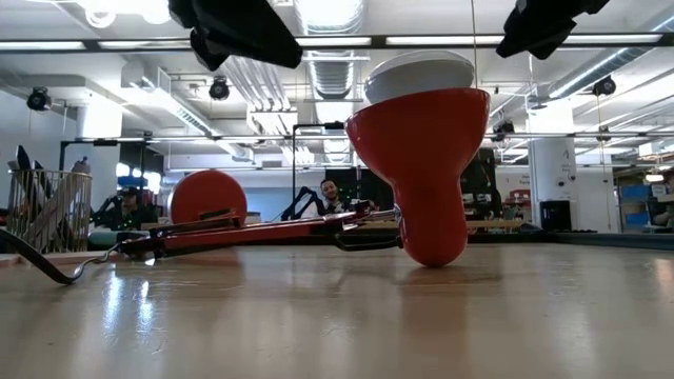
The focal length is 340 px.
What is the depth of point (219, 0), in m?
0.238
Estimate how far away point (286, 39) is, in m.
0.261
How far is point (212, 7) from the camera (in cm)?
23.5
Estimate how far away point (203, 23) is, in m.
0.277
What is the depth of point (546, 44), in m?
0.385
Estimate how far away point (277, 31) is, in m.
0.257
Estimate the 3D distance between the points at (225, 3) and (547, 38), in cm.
28.0
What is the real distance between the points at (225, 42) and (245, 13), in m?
0.034
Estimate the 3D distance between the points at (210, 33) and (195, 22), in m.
0.019
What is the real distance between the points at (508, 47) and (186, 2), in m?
0.276
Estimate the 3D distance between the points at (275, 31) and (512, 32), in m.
0.199
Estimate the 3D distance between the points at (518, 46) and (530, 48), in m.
0.102
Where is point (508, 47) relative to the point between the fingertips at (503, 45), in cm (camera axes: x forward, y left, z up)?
0.6, -0.7, 0.0
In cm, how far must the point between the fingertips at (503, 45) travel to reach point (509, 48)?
0.9
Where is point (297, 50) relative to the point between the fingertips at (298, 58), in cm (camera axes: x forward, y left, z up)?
-0.9, 0.0, 0.3
